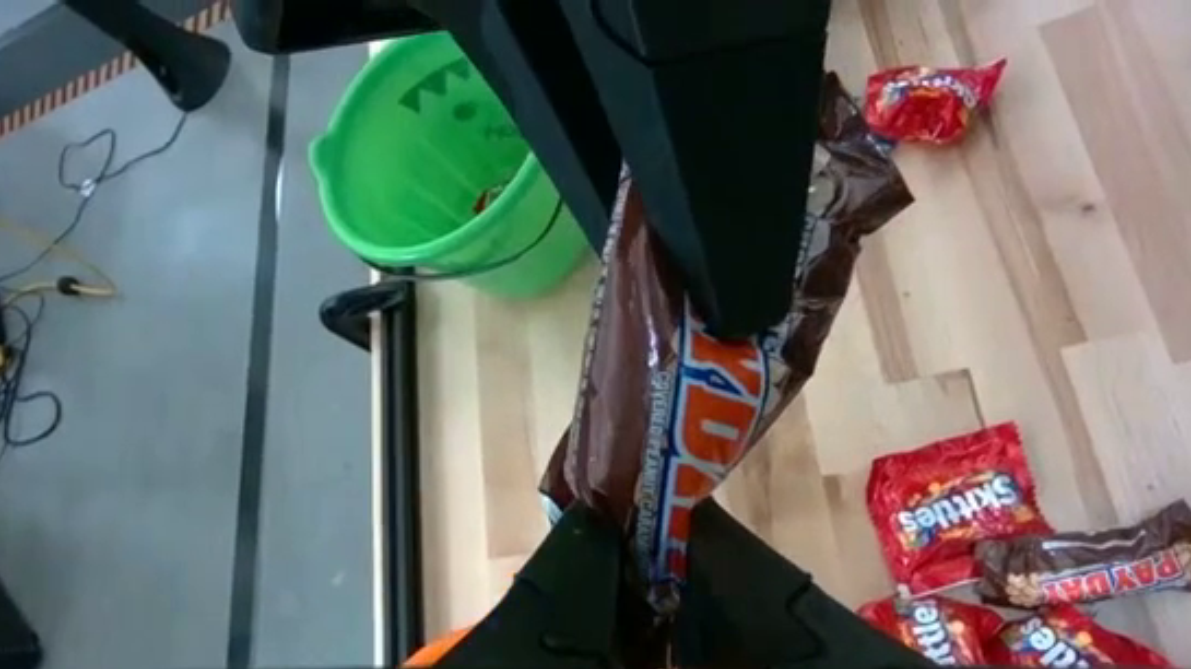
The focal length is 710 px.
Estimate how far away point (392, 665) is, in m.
0.469
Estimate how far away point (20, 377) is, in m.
2.299
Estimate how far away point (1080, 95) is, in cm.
39.8
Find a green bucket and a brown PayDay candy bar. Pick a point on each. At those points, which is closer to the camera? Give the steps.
Green bucket: at (420, 151), depth: about 49.6 cm
Brown PayDay candy bar: at (1152, 556), depth: about 31.3 cm
Depths: 31.3 < 49.6
Answer: brown PayDay candy bar
